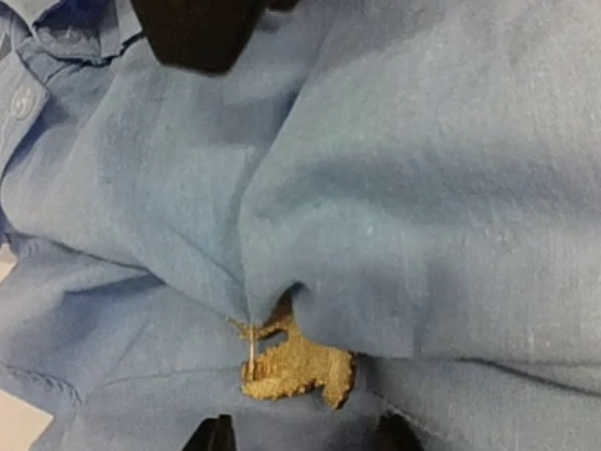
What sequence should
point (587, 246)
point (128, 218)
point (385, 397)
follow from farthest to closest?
point (128, 218), point (385, 397), point (587, 246)

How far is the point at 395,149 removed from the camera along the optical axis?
80 millimetres

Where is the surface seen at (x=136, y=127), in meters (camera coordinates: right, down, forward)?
(-0.045, -0.026, 0.130)

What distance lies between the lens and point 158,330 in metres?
0.13

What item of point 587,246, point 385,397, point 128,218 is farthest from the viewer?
point 128,218

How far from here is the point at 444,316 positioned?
3.07 inches

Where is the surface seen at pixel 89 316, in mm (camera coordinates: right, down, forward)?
(-60, 27, 134)

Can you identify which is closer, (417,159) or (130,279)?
(417,159)

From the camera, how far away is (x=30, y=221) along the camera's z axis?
0.453 feet

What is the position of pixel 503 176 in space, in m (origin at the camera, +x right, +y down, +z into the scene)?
(0.031, -0.007, 0.073)

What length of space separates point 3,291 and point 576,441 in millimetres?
161

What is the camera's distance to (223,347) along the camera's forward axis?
117 millimetres

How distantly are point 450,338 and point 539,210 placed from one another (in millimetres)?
25

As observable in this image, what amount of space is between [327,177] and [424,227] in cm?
2.0

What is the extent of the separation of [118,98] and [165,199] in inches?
1.54

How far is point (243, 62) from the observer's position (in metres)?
0.12

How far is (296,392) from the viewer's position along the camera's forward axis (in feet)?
0.34

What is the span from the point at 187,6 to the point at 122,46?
0.10 meters

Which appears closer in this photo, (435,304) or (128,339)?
(435,304)

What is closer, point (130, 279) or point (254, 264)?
point (254, 264)

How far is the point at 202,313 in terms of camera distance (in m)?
0.12

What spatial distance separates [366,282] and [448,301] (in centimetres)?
1.5

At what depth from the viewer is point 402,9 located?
0.09 m
